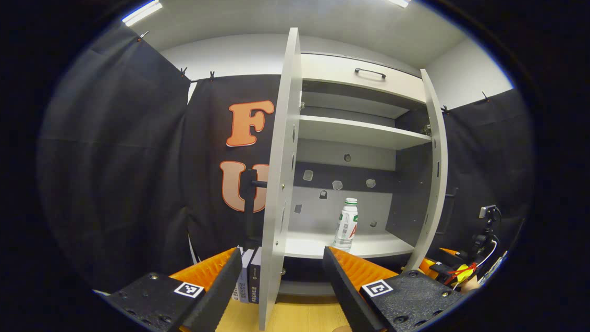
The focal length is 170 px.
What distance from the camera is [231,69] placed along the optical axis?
0.980 metres

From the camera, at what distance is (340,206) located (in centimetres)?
70.6

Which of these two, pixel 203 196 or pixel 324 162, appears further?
pixel 203 196

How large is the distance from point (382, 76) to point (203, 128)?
974 mm

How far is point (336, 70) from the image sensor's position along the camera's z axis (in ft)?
1.550

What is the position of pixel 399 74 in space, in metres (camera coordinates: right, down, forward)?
(0.412, -0.400, 0.455)

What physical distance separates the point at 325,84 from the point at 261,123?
0.488 metres

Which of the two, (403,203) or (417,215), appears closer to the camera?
(417,215)

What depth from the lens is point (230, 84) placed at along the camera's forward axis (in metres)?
0.943

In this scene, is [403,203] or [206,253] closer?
[403,203]

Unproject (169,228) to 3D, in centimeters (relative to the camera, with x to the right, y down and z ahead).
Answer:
(-64.7, 37.0, 62.7)

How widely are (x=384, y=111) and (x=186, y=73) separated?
143.0 centimetres

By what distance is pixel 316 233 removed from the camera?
0.647m

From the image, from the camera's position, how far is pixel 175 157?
743mm

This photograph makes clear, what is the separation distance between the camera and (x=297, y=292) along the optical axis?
42.5 centimetres

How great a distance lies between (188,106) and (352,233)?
1177 millimetres

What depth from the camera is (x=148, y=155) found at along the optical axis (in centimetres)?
55.0

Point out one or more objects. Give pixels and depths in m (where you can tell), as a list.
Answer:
- bottle (346, 225): 0.458 m
- cabinet (363, 136): 0.580 m
- desk (305, 324)
